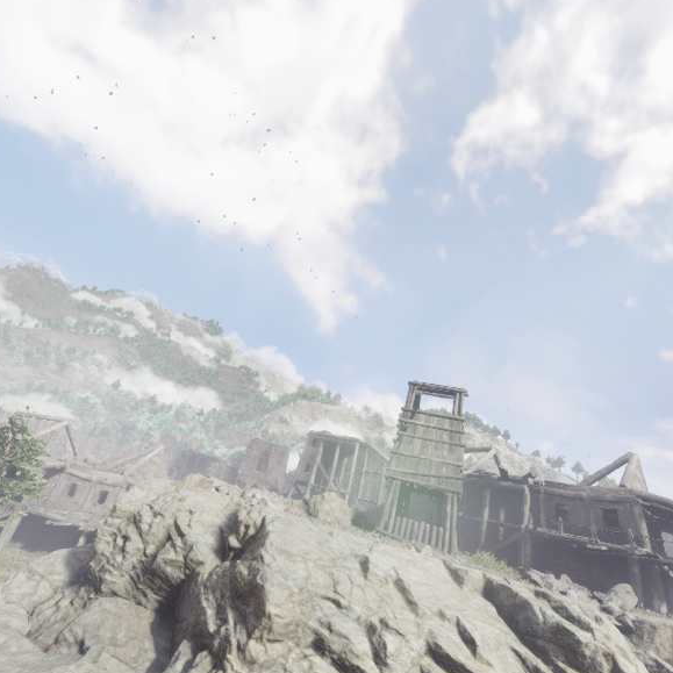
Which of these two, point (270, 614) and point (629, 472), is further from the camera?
point (629, 472)

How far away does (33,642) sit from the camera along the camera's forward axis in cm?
1085

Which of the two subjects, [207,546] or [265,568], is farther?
[207,546]

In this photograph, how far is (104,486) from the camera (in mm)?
27182

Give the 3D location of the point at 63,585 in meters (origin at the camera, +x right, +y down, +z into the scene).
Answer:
(-10.15, 9.38, 13.60)

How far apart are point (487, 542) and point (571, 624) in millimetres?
14554

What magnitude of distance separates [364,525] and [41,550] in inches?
892

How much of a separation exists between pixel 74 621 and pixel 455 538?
1475 cm

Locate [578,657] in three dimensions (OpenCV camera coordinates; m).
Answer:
(6.38, 8.54, 9.44)

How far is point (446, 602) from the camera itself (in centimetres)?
1032

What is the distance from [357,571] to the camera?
35.6 ft

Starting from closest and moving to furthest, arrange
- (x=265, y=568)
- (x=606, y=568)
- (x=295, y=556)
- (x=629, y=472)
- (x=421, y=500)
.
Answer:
(x=265, y=568), (x=295, y=556), (x=606, y=568), (x=629, y=472), (x=421, y=500)

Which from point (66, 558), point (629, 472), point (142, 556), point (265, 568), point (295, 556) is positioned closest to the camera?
point (265, 568)

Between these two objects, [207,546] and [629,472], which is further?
[629,472]

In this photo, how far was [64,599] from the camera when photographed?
12.8 m

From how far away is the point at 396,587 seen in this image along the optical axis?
1055cm

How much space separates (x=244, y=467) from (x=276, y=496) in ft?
116

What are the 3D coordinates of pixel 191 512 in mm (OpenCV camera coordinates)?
(-5435, 6709, 13761)

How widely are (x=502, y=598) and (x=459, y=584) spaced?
4.21 ft

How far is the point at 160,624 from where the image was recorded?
11.6m

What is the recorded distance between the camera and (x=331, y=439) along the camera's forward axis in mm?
41072

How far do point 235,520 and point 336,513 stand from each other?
20.9 feet

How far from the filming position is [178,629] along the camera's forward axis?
11.0 metres
